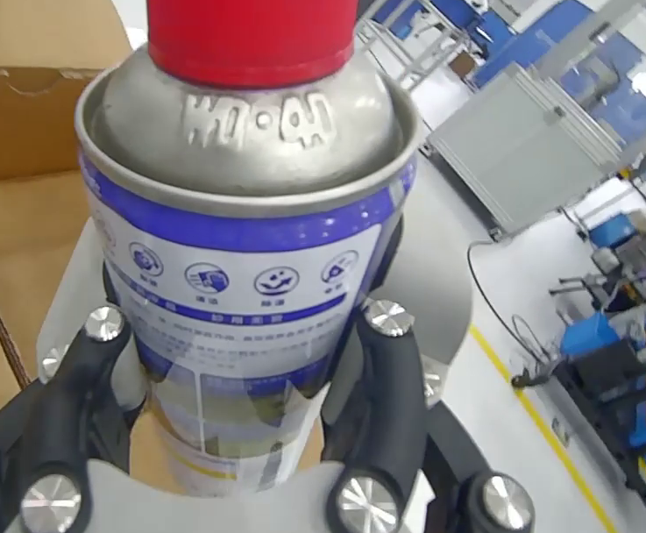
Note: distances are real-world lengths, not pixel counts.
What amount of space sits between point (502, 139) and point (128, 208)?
11.607 ft

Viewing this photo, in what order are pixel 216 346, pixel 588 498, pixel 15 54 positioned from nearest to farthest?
pixel 216 346, pixel 15 54, pixel 588 498

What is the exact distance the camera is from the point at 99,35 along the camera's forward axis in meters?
0.364

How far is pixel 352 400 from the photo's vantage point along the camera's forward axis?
88 mm

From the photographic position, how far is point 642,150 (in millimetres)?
3001

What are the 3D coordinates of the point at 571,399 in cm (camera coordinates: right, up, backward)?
(139.6, -75.2, -271.3)

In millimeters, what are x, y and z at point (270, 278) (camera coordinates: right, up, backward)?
(-9, -2, -69)

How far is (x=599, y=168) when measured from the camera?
9.924 ft

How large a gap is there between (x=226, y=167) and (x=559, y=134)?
352.8 cm

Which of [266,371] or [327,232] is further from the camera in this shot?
[266,371]

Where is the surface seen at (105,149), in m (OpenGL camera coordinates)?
(-0.036, 0.019, -0.063)

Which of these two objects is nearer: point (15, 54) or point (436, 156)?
point (15, 54)

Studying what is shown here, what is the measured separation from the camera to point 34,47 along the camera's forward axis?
1.004 feet

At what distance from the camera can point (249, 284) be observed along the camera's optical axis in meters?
0.069

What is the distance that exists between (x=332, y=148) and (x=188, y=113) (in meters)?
0.023

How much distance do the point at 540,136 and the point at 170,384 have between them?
3.518 meters

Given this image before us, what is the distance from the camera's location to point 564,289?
363.9 cm

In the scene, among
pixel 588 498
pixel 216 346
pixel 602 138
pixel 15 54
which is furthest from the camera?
pixel 602 138

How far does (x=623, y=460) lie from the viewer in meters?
2.455

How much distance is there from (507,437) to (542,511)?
11.73 inches

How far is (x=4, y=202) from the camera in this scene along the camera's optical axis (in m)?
0.375
